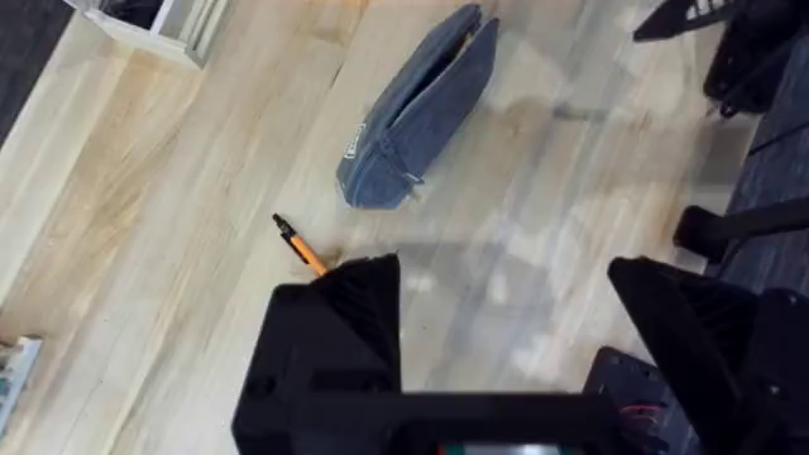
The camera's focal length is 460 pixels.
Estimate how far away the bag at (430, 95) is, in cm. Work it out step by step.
Actual span ≈ 22.0 cm
Endpoints: (353, 205), (480, 25)
Span in pixels = √((480 - 353)² + (205 - 25)²) = 220 px
Distance from the camera = focal length · actual span / span in pixels = 460 · 22.0 / 220 = 46.0 cm
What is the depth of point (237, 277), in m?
0.50
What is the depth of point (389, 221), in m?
0.50
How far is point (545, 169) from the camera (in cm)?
50.1
